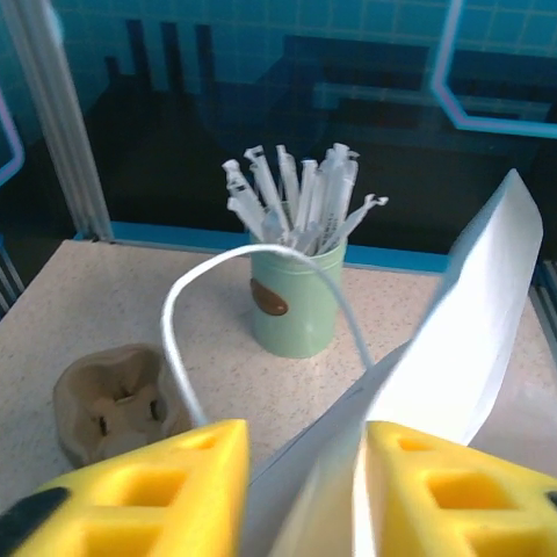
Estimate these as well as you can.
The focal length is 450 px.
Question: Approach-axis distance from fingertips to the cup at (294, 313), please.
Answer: 35.6 cm

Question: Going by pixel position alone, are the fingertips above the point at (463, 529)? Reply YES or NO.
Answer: YES

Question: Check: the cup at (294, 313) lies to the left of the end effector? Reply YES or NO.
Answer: YES

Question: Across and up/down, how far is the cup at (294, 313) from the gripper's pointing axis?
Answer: left by 1.5 cm / down by 18.8 cm

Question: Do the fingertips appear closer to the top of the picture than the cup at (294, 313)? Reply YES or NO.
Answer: NO

